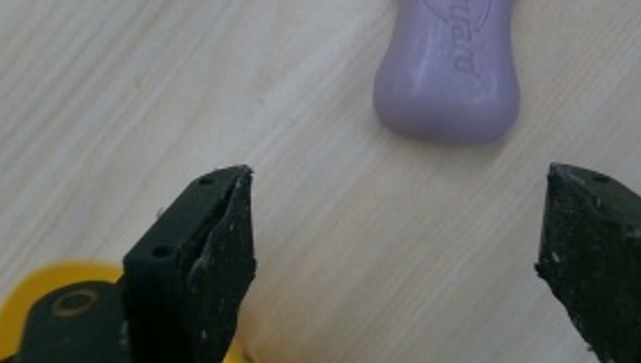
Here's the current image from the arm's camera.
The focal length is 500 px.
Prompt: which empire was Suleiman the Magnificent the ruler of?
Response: the Ottoman Empire

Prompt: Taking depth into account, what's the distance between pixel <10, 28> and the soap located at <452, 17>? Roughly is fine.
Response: 171 mm

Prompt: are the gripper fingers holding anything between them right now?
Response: No, the gap between the fingers is empty.

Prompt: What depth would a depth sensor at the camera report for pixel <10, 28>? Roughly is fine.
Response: 202 mm

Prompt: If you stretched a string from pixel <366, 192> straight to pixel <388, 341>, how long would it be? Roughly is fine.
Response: 56 mm

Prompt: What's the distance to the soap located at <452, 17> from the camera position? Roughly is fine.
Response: 155 mm

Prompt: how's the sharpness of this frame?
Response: a bit soft and blurry

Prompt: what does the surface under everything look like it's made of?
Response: It looks like pale wood or a wood-grain laminate.

